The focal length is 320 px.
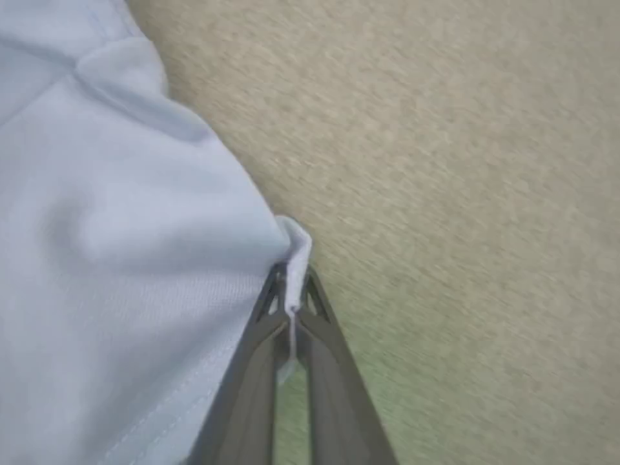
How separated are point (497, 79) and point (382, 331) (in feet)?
0.349

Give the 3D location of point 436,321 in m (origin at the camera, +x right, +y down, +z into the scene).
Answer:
(0.042, 0.029, 0.104)

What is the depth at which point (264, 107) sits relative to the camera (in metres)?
0.111

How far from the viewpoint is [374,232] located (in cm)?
10.8

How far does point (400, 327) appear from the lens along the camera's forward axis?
103mm

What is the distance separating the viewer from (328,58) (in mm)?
119

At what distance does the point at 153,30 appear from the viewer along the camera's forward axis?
0.111 m

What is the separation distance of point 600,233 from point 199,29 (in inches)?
6.40

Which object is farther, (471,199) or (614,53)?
(614,53)

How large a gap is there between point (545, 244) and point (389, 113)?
72mm

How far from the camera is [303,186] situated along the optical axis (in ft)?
0.355

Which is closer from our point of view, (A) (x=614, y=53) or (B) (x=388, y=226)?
(B) (x=388, y=226)

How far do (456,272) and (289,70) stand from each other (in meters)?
0.091

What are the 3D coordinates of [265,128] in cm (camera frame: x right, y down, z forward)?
(-1.5, -3.5, 11.0)

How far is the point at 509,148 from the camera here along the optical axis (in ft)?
0.398

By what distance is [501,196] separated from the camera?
4.57 inches

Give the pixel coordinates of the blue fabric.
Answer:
[74, 227]
